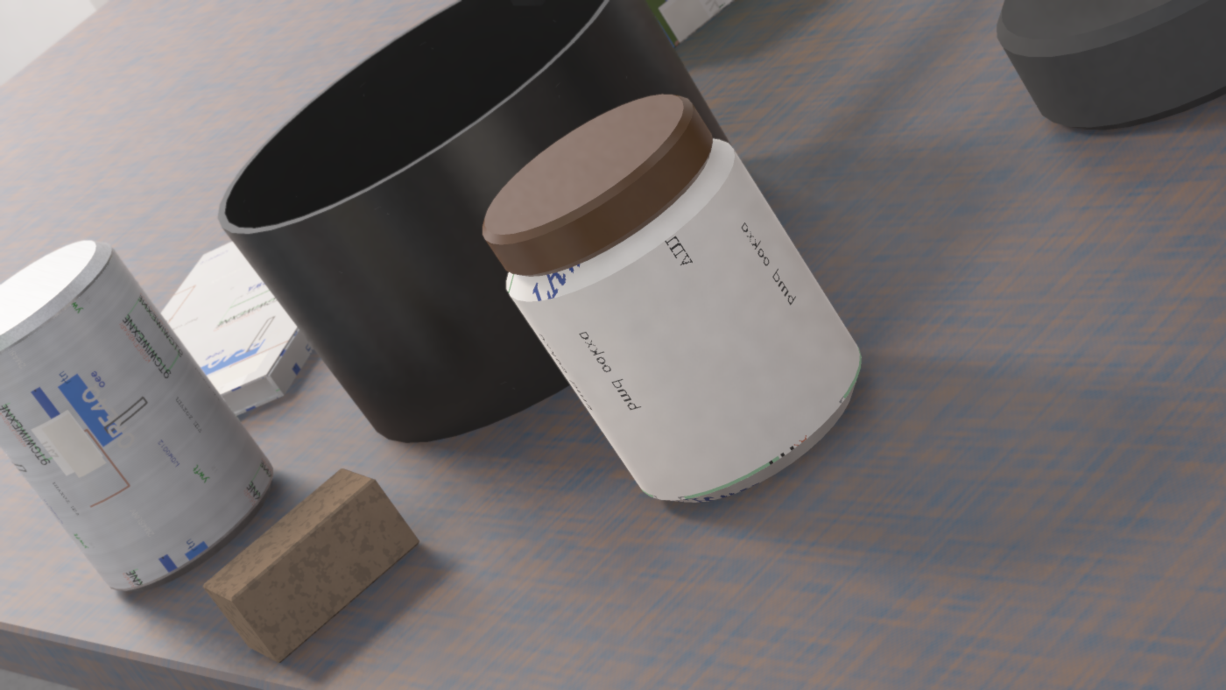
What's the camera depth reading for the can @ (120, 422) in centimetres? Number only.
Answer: 98.7
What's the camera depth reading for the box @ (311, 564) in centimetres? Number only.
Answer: 89.9
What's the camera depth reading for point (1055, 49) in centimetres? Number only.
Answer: 87.4
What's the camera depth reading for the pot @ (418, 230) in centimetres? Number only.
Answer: 93.3
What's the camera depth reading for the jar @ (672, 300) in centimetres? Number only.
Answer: 78.6
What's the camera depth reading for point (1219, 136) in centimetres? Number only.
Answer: 83.7
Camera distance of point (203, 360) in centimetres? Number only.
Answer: 117.4
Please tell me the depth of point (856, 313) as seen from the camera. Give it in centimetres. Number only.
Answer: 87.6
